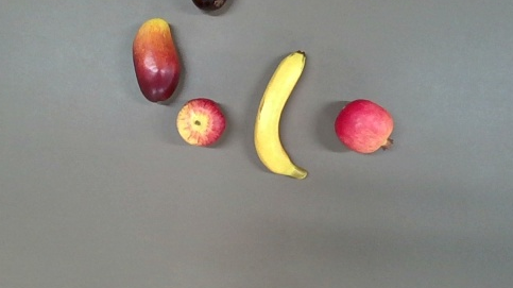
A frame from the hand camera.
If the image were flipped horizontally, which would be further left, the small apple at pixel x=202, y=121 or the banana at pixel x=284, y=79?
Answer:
The banana
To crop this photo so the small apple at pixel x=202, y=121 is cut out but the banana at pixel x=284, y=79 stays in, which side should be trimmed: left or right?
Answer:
Left
